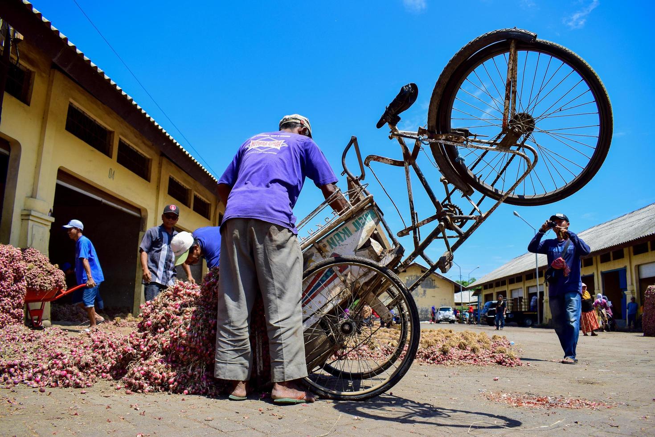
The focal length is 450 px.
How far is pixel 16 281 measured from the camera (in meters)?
5.27

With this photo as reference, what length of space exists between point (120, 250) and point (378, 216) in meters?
12.9

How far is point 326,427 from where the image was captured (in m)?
2.28

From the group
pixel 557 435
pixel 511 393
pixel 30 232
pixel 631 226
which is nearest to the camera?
pixel 557 435

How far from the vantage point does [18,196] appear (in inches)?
287

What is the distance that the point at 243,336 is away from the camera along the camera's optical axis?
294 centimetres

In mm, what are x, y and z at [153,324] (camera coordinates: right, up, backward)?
(-1238, -755, -3238)

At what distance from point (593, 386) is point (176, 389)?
3.36m

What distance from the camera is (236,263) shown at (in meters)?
2.98

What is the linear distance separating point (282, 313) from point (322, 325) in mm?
521

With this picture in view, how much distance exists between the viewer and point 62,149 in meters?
8.48

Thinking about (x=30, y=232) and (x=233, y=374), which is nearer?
(x=233, y=374)

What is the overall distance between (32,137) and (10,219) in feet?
5.04

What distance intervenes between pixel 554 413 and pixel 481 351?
316 centimetres

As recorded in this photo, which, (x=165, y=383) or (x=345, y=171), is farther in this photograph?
(x=345, y=171)

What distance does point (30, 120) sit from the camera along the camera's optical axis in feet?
25.0

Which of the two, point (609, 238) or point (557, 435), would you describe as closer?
point (557, 435)

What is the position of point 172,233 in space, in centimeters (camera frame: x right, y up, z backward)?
(-204, -20, -597)

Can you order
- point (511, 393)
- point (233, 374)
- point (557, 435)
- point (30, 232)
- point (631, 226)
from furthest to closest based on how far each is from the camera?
point (631, 226) > point (30, 232) > point (511, 393) > point (233, 374) > point (557, 435)

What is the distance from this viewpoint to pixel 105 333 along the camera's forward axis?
356 cm

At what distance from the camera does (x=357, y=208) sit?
3.42 metres

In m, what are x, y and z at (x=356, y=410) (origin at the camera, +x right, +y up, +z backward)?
(0.18, -1.15, -2.73)

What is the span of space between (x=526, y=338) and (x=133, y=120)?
433 inches
